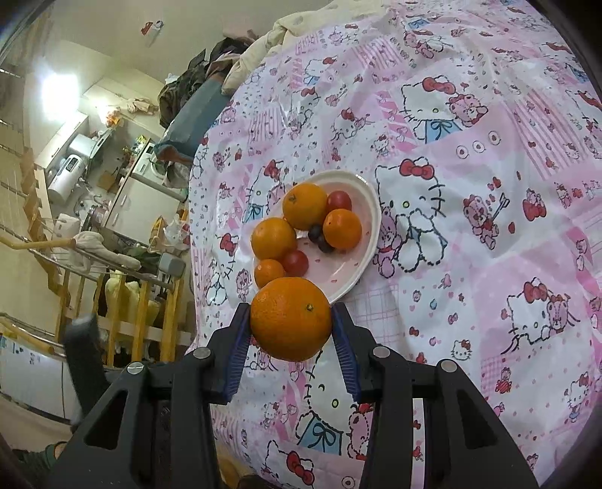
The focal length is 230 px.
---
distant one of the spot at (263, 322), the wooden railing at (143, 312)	The wooden railing at (143, 312)
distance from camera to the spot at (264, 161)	460 mm
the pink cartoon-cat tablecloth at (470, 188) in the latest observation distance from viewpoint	169 mm
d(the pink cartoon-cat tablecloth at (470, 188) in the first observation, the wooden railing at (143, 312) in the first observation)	1845 mm
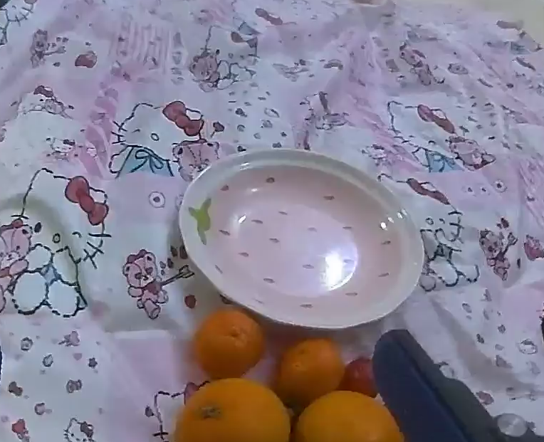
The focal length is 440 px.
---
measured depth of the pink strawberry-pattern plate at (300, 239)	372 mm
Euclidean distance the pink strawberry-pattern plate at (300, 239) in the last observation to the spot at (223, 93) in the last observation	219 mm
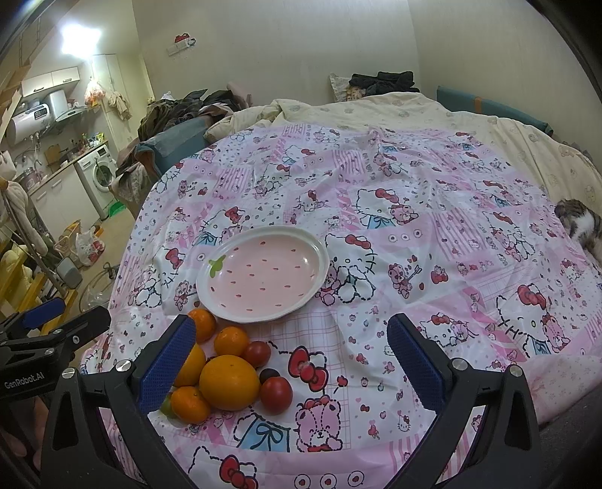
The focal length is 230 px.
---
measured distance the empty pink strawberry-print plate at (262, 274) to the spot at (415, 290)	227 mm
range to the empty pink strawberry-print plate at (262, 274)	359 mm
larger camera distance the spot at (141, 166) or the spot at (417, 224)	The spot at (141, 166)
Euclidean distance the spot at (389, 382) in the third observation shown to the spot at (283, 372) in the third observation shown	115 mm
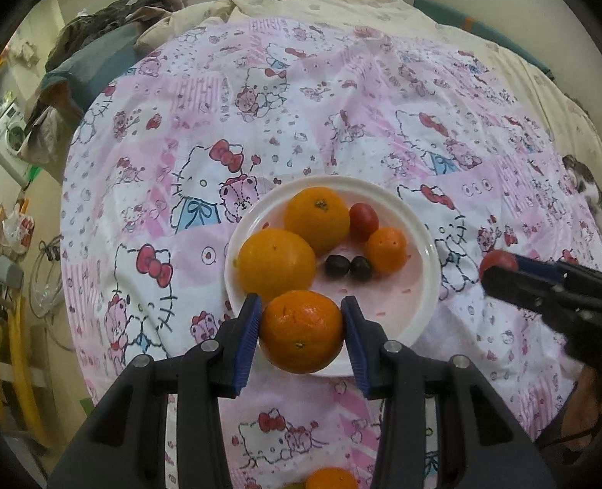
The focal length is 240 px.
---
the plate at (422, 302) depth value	190 mm
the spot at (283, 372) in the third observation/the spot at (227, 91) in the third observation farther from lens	The spot at (227, 91) in the third observation
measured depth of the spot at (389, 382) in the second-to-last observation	184 mm
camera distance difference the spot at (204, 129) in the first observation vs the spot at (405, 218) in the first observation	364 mm
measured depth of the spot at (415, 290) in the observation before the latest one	283 mm
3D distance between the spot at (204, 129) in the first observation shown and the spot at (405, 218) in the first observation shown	605 mm
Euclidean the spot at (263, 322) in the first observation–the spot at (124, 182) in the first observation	2827 mm
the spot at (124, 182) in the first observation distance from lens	2055 mm
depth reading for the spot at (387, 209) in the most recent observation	239 mm
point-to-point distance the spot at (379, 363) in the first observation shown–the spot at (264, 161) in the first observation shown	459 mm
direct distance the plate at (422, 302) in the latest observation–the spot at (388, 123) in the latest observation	270 mm
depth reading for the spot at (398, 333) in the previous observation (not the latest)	92 mm
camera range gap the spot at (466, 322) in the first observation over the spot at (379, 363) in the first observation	71 mm
